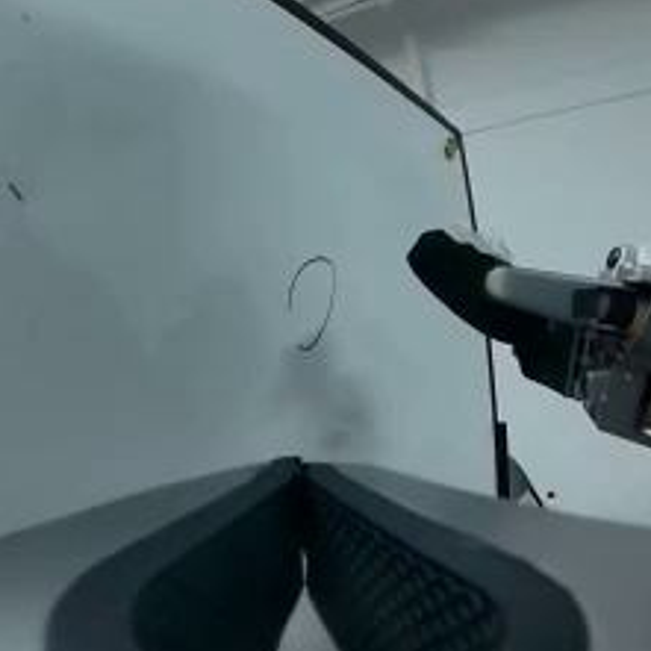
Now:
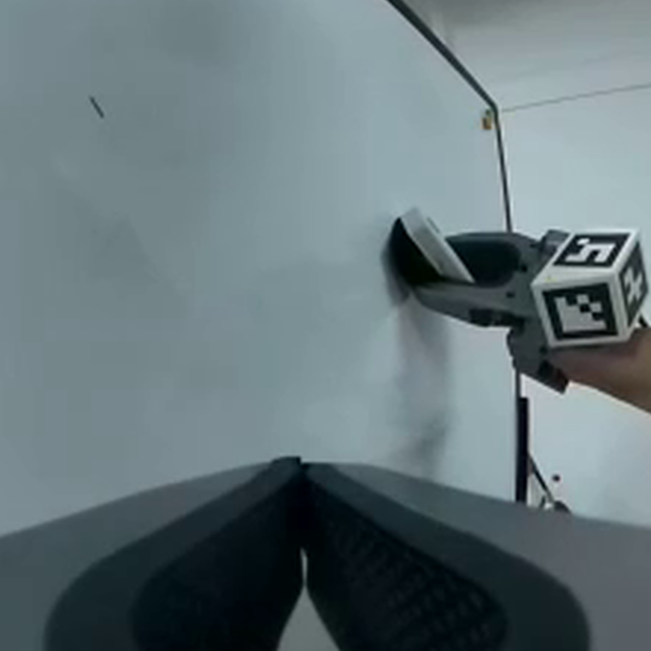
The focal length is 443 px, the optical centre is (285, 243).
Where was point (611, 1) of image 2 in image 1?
[579, 17]
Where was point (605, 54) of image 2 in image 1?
[575, 69]
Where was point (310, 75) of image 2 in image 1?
[252, 132]
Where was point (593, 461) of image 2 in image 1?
[586, 474]
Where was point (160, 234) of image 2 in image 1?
[98, 306]
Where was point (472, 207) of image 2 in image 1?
hidden
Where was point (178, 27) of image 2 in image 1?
[111, 104]
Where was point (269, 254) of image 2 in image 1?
[211, 314]
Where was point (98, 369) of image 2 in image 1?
[43, 436]
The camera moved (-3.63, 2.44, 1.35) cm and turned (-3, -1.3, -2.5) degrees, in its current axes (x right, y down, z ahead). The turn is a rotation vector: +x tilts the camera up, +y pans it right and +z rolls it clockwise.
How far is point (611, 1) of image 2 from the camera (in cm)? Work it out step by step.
In image 1: (579, 17)
Lens distortion: too large to triangulate
Estimated depth: about 158.7 cm
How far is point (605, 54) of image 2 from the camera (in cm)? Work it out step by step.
In image 1: (575, 69)
Lens distortion: too large to triangulate
Estimated depth: about 160.3 cm
